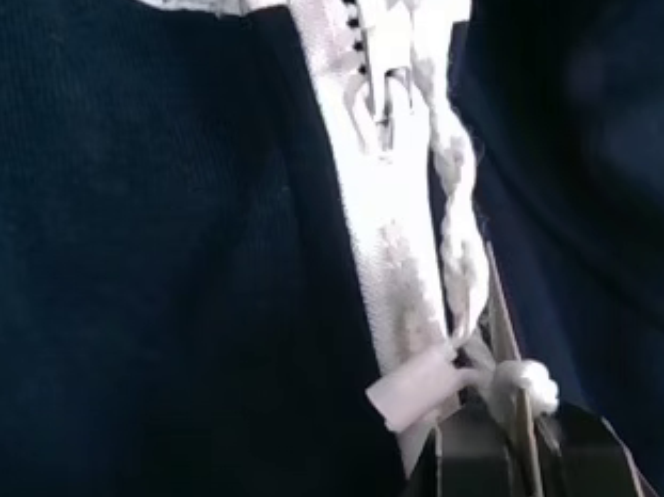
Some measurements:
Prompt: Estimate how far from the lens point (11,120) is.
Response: 9.9 cm, roughly.

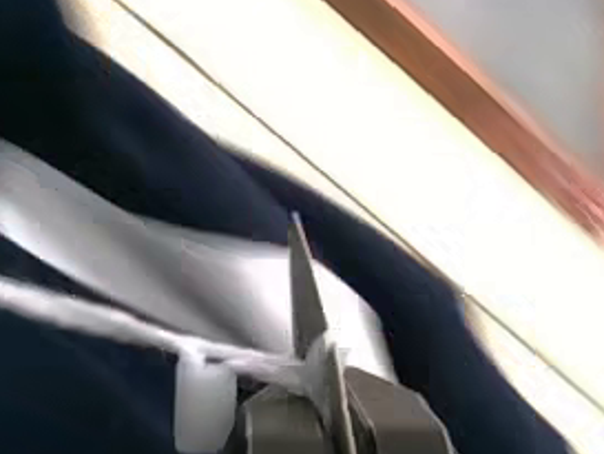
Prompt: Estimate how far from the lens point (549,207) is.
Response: 30.9 cm, roughly.

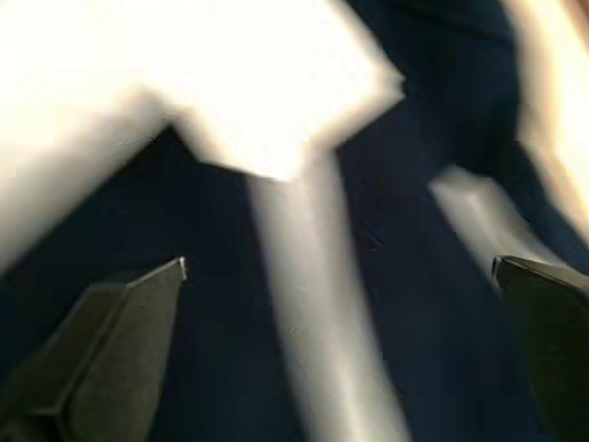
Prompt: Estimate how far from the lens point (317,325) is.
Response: 14.8 cm, roughly.

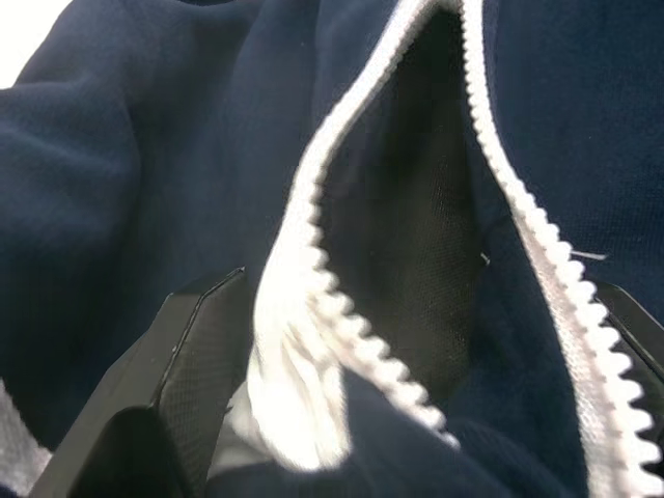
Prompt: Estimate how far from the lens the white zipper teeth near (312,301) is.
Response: 6.8 cm, roughly.

